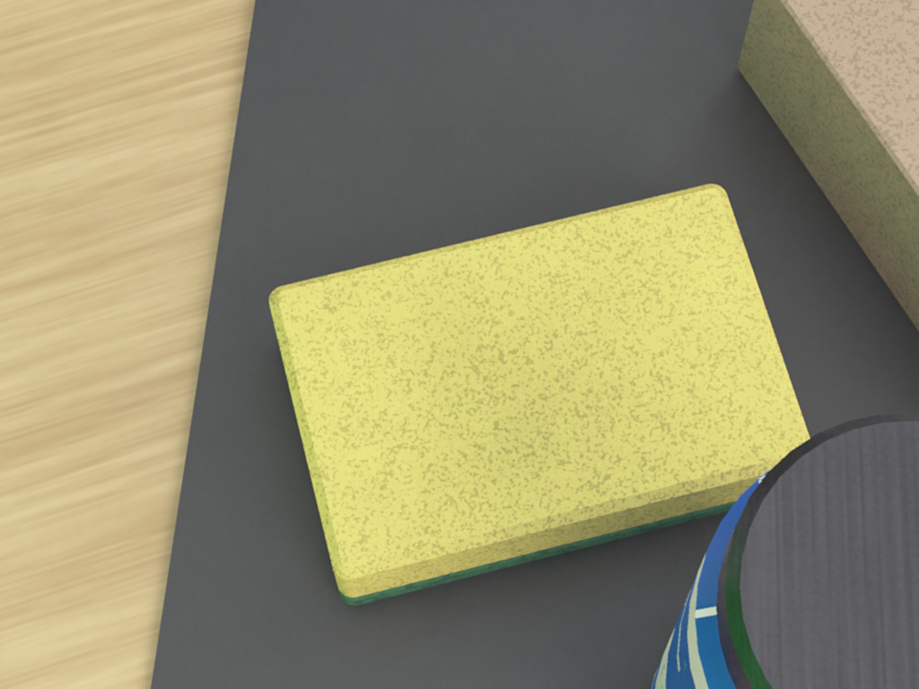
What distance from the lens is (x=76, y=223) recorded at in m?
0.445

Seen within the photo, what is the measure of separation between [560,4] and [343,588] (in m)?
0.153

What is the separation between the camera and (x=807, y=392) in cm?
42.7

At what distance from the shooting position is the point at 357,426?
398 mm

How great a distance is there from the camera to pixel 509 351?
15.89 inches

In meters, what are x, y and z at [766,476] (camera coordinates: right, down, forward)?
(0.046, 0.020, 0.293)

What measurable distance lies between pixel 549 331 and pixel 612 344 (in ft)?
0.044

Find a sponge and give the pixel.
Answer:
[534,391]

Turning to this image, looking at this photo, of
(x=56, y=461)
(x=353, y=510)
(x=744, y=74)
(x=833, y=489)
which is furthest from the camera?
(x=744, y=74)

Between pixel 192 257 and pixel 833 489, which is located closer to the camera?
pixel 833 489

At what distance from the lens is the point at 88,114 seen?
1.494 feet

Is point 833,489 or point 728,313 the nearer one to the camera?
point 833,489

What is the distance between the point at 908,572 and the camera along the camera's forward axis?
285 millimetres

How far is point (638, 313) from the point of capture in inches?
16.00

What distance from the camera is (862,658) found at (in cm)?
28.1

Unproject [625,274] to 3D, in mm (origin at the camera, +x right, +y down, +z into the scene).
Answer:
(35, -15, 410)

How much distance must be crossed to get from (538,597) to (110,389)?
0.105 meters

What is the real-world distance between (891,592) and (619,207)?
0.150 meters
